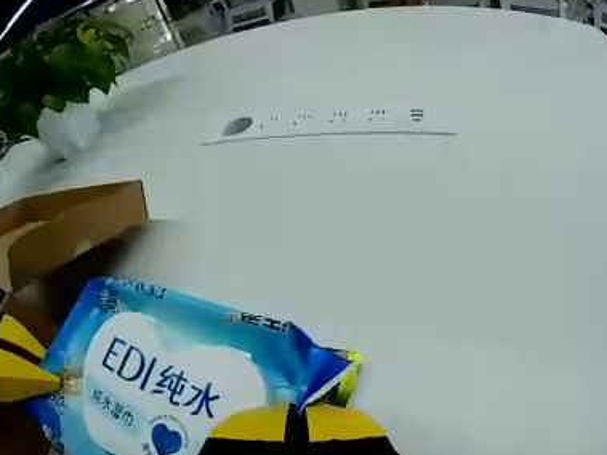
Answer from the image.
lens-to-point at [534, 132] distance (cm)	26
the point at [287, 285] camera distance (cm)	22
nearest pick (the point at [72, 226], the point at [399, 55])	point at [72, 226]
